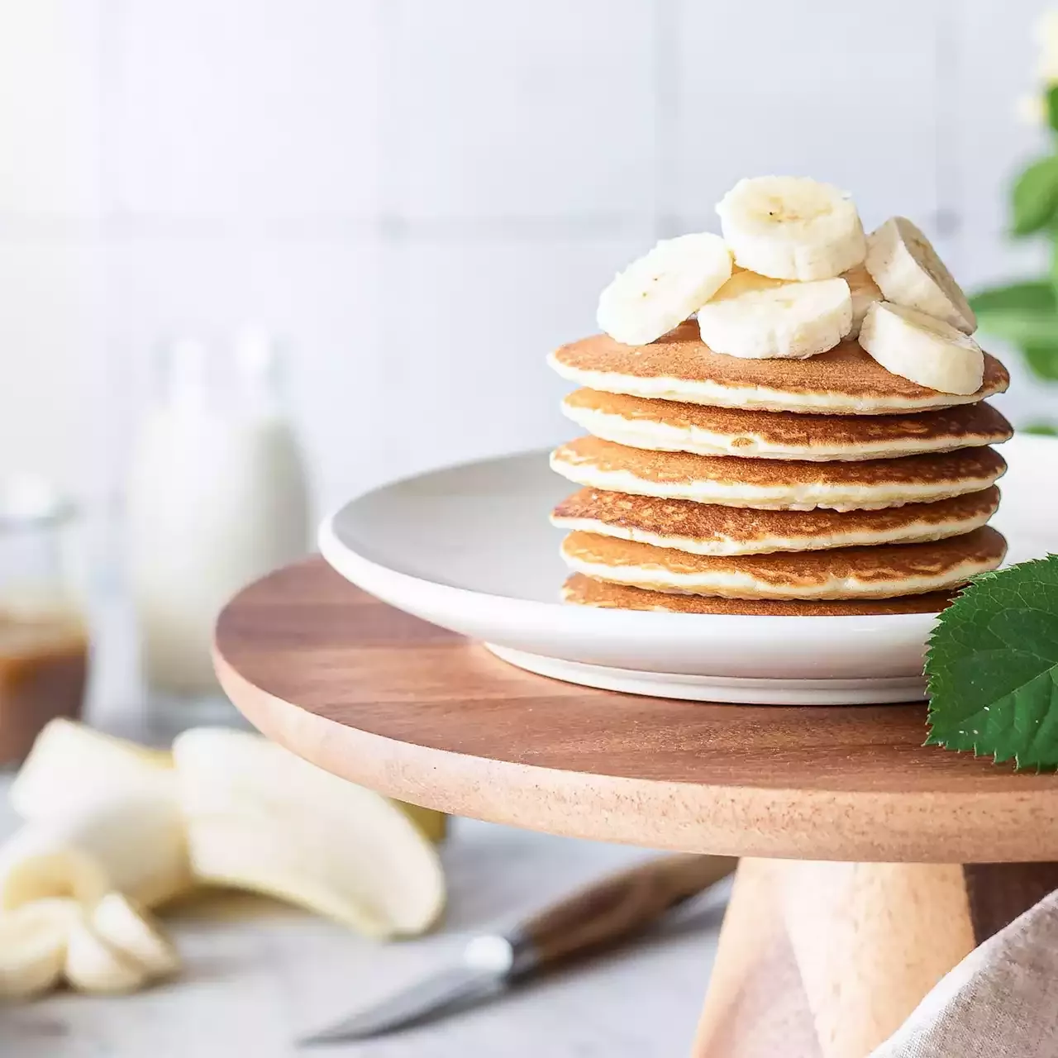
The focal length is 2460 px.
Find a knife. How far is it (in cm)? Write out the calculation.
Position in the image: (540, 944)
Opposite edges: (302, 1046), (733, 858)
Span in pixels = √((733 − 302)² + (1046 − 858)²) = 470 px
Actual span ≈ 13.8 cm
Distance from the camera = focal length × actual span ÷ span in pixels = 2460 × 13.8 ÷ 470 = 72.2 cm
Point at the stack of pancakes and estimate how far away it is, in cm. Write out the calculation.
Position in the image: (773, 483)
Opposite edges: (554, 467), (998, 495)
Span in pixels = √((998 − 554)² + (495 − 467)²) = 445 px
Actual span ≈ 10.4 cm
Distance from the camera = focal length × actual span ÷ span in pixels = 2460 × 10.4 ÷ 445 = 57.5 cm
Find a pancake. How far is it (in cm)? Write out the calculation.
Position in the image: (755, 378)
Opposite edges: (548, 362), (1002, 390)
Span in pixels = √((1002 − 548)² + (390 − 362)²) = 455 px
Actual span ≈ 10.6 cm
Distance from the camera = focal length × actual span ÷ span in pixels = 2460 × 10.6 ÷ 455 = 57.3 cm
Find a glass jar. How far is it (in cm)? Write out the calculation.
Position in the image: (207, 514)
Opposite edges: (165, 736), (248, 331)
Span in pixels = √((248 − 165)² + (736 − 331)²) = 413 px
Actual span ≈ 16.8 cm
Distance from the camera = focal length × actual span ÷ span in pixels = 2460 × 16.8 ÷ 413 = 100.1 cm
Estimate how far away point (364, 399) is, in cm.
129.7
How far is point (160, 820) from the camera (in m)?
0.755
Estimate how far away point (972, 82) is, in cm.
132.1
